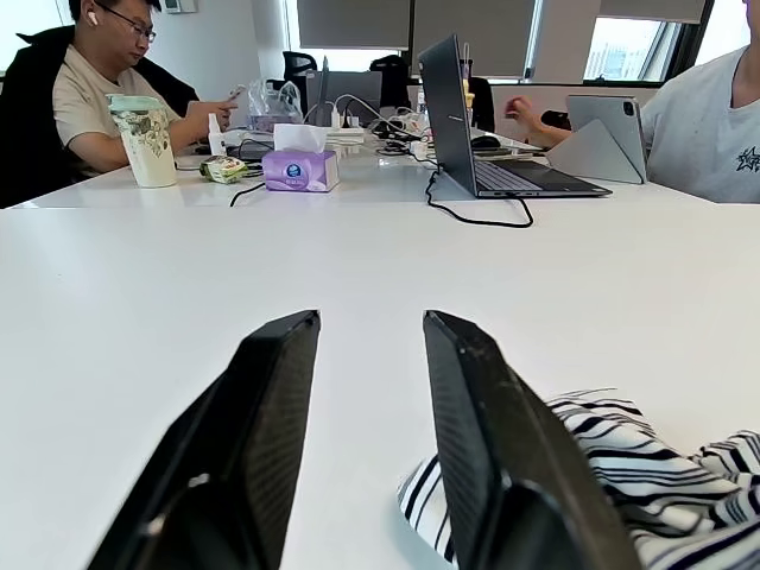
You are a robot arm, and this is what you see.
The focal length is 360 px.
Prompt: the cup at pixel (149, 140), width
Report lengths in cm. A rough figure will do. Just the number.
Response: 8

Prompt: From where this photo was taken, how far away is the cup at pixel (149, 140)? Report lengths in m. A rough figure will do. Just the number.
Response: 0.63

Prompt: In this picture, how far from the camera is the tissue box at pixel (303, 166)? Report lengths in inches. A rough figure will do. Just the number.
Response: 26

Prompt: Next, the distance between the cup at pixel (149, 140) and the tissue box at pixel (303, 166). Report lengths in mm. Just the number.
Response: 271

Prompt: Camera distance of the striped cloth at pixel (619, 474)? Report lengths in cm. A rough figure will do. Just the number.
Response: 13

